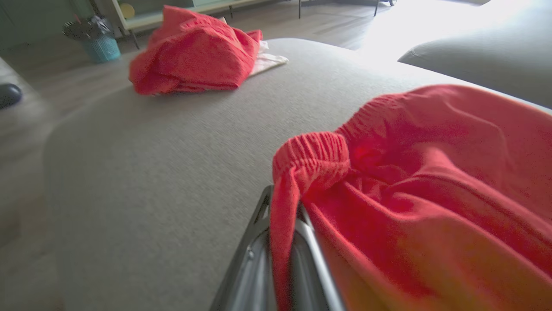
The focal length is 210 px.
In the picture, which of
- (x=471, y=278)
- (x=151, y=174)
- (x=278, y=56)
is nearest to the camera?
(x=471, y=278)

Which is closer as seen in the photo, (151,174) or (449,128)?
(449,128)

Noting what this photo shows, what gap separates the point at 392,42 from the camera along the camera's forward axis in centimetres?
140.7

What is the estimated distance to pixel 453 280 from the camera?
0.090 metres

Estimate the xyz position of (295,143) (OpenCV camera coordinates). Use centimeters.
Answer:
(1.0, -0.6, 10.8)

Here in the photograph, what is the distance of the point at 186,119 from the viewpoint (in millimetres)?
224

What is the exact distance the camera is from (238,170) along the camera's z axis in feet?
0.549

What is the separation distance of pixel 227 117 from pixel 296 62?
0.155m

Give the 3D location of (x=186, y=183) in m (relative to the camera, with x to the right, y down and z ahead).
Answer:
(-0.070, 0.022, 0.165)

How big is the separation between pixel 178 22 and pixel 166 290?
0.293 meters

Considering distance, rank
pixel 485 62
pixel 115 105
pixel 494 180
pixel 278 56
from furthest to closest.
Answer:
pixel 485 62 > pixel 278 56 > pixel 115 105 > pixel 494 180

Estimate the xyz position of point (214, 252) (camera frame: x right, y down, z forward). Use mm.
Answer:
(-37, 58, 128)

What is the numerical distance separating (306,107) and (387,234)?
0.148 metres

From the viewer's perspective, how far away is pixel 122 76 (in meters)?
1.387

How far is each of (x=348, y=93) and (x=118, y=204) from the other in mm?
239

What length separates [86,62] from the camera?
1.658 m

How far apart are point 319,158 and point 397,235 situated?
51 mm

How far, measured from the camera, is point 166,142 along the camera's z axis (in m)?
0.203

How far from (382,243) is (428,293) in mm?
27

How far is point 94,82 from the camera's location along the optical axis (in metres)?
1.359

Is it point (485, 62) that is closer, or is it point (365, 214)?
point (365, 214)

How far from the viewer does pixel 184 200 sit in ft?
0.509

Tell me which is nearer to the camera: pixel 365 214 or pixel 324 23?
pixel 365 214
